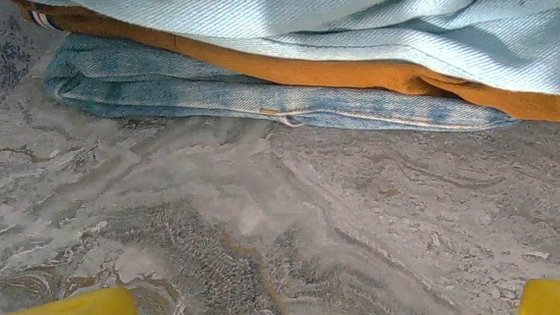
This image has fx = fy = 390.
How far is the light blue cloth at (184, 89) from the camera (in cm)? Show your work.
True size ≈ 20.7 cm
Edges: (48, 67), (427, 130)
Size in pixels = √((427 − 48)² + (130 − 67)²) = 384 px
Depth = focal length × true size / size in pixels = 390 × 20.7 / 384 = 21.0 cm
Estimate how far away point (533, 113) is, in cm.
17.8
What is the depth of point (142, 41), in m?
0.200
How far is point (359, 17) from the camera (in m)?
0.164
